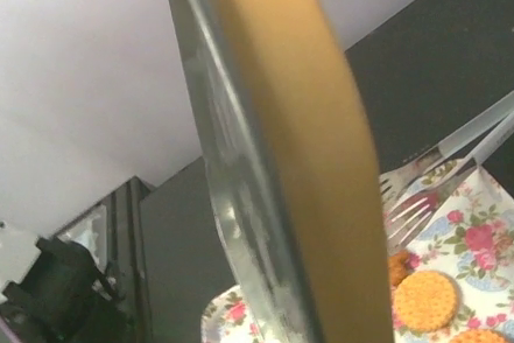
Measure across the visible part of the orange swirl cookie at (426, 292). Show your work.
Real size ≈ 4.5 cm
Edge pixels: (426, 271), (426, 331)
Apparent size = 331 − 271 = 60 px
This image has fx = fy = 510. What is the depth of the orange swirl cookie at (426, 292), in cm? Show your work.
Distance = focal length × real size / apparent size = 510 × 4.5 / 60 = 38.2 cm
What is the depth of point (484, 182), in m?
0.43
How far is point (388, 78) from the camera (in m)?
0.64
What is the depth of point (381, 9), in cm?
81.3
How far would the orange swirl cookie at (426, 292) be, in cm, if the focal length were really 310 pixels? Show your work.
Distance = focal length × real size / apparent size = 310 × 4.5 / 60 = 23.2 cm
